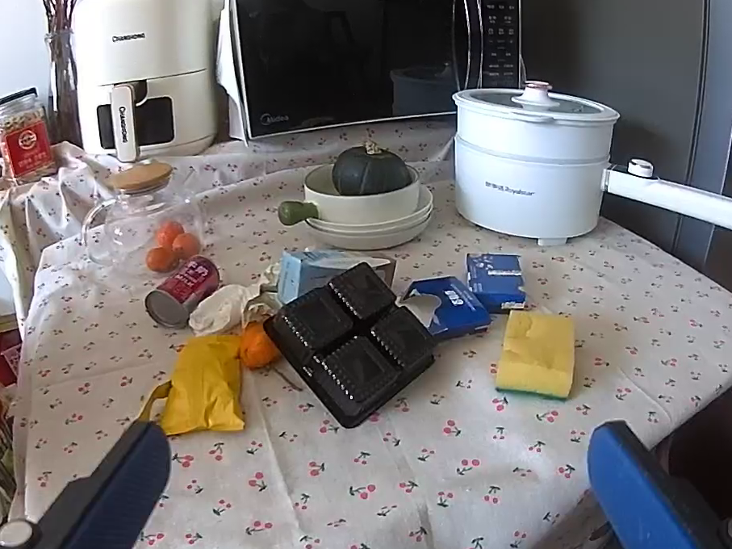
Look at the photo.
> If x-coordinates increased from the right edge toward the left edge, would the dark green squash at (372, 169) have a higher x-coordinate than the small orange at (257, 345)?
no
> After turning the picture upside down, would the small orange at (257, 345) end up nearer the bottom edge than the dark green squash at (372, 169)?
no
> A bar sliding in from the right side of the image would reach which one last, the dark green squash at (372, 169) or the small orange at (257, 345)?
the small orange
